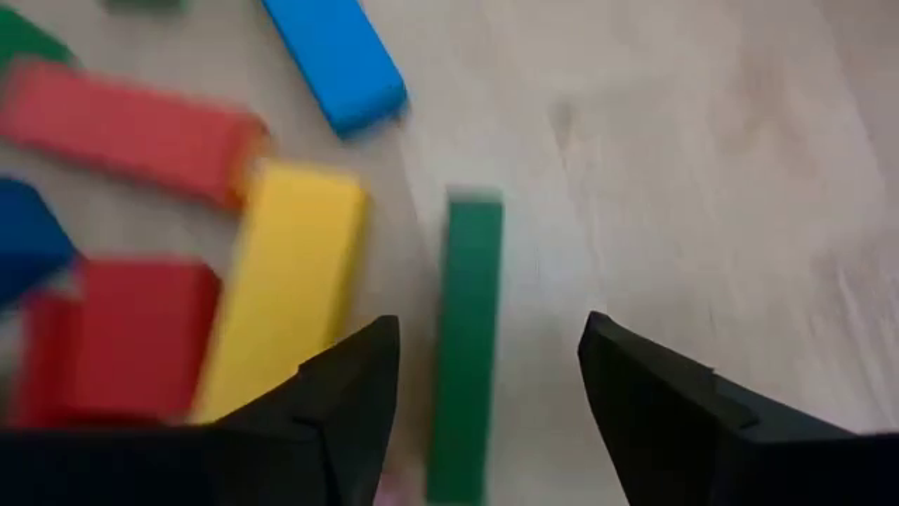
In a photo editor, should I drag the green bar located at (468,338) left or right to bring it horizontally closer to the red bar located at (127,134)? left
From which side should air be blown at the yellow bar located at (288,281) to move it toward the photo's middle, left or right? left
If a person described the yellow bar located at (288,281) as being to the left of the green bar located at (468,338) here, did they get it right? yes
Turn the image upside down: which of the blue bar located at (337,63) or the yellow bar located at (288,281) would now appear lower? the blue bar
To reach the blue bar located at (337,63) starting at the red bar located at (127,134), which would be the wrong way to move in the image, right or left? left
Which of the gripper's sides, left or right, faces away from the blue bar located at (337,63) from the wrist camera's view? right
